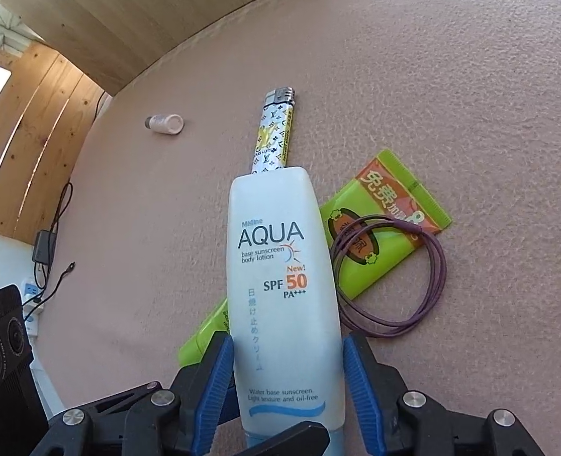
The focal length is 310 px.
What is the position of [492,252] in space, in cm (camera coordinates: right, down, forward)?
(8.6, 0.8, 10.4)

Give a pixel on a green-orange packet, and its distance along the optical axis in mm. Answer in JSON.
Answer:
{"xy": [383, 252], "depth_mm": 127}

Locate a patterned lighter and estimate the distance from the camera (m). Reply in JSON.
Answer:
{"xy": [274, 137], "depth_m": 0.187}

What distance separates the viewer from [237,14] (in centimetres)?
33.7

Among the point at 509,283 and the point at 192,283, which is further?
the point at 192,283

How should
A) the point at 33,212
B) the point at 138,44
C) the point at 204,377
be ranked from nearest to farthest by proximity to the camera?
1. the point at 204,377
2. the point at 138,44
3. the point at 33,212

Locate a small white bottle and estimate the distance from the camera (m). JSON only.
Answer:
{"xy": [166, 123], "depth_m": 0.279}

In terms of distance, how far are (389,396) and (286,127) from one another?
0.16 m

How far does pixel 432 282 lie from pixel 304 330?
56 millimetres

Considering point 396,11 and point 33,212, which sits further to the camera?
point 33,212

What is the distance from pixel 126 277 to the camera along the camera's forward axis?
0.27 m

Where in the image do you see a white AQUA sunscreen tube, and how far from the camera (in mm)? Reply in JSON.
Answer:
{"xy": [284, 273], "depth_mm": 117}

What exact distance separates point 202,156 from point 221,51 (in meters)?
0.16

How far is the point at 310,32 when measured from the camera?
22.5 cm

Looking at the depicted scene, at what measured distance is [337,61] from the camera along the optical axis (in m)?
0.19

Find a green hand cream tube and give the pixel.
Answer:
[206, 333]

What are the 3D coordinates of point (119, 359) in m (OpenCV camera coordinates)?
(-0.150, 0.117, 0.239)

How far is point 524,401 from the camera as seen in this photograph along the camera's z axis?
0.249 feet

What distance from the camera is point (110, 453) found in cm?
5.5

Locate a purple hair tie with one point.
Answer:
(433, 283)

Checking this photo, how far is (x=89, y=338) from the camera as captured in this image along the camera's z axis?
0.29 m

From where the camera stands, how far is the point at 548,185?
0.10 metres

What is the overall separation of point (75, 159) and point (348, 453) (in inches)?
29.16
